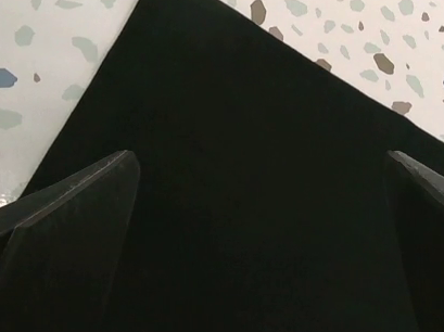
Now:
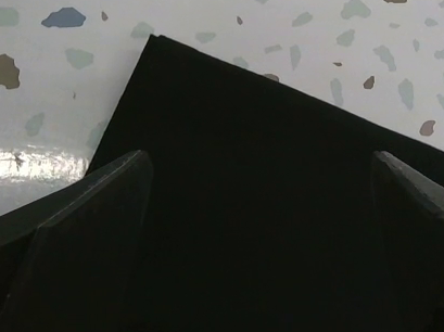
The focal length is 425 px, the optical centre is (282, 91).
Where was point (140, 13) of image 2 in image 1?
[73, 76]
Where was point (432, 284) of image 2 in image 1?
on the gripper
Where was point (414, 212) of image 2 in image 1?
on the gripper
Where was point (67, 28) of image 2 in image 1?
out of view
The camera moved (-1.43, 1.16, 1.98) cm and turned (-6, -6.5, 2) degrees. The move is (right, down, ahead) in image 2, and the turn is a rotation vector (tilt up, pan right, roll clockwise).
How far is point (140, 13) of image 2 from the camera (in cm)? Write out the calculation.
Match in image 1: (73, 76)
Lens distortion: small
Corrected for the turn = (73, 76) rotated by (6, 6.5, -2) degrees = (127, 39)
Shift in y = 39 − 13 = 26 px
Pixels from centre = 39 − 91 = -52 px
Depth = (focal length × move down − pixels from centre × move ahead) / shift = (425 × 1.16 − (-52) × 1.98) / 26 = (493 − (-102.96)) / 26 = 595.96 / 26 = 22.9 cm
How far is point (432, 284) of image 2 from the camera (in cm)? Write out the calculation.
Match in image 1: it moves with the camera, so can't triangulate
Depth by eye ≈ 9.0 cm
